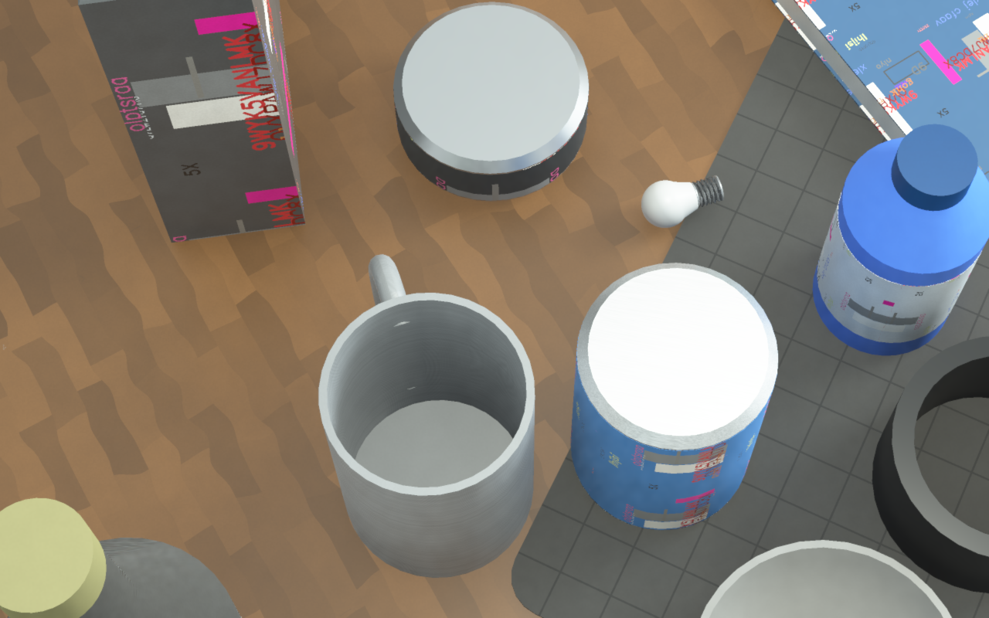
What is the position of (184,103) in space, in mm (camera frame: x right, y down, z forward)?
(-119, -78, 755)

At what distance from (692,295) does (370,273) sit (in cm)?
13.0

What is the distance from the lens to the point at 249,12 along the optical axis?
70.3cm

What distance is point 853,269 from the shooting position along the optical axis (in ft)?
2.570

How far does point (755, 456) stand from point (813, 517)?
0.035 metres

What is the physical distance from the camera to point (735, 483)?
0.791m

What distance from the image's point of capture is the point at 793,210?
2.839 feet

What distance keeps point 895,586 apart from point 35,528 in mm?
388

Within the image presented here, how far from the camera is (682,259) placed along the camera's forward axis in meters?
0.857

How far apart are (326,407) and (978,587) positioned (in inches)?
10.90

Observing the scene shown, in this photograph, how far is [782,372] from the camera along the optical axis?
0.836 meters

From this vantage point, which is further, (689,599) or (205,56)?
(689,599)

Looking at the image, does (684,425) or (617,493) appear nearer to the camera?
(684,425)

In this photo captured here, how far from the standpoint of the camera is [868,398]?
2.726 ft

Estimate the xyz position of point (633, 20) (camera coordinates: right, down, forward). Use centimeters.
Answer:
(6.4, -13.2, 90.5)

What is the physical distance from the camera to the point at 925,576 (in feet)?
2.628

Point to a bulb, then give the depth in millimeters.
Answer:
[678, 200], 847 millimeters
